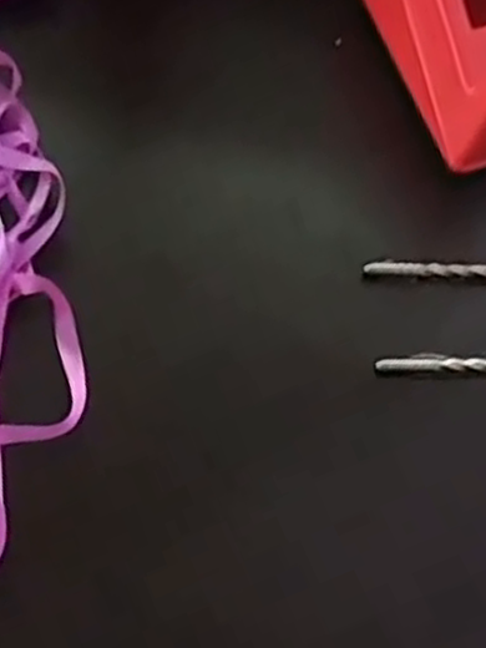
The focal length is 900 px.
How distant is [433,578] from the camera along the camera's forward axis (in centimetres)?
48.7

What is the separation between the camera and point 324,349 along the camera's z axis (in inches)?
20.42

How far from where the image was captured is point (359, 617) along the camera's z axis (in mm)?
505

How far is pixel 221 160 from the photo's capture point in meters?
0.60

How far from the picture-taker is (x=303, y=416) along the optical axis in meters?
0.53

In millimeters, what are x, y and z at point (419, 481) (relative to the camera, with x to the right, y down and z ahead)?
(94, 86, 492)

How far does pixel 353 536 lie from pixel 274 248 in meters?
0.18

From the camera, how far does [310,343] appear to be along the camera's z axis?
0.52m

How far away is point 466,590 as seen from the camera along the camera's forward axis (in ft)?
1.57

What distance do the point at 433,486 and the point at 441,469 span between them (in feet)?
0.04

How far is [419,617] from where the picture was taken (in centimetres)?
48.9

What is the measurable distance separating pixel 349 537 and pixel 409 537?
0.03m

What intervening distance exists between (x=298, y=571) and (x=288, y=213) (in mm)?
215

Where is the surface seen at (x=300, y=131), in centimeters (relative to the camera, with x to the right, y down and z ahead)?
(3.4, -11.6, 56.4)

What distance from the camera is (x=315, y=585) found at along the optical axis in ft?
1.70

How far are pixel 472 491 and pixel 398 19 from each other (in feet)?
0.80

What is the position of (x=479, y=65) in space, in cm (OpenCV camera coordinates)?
(10.8, -11.8, 43.7)

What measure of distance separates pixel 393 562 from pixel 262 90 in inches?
11.83
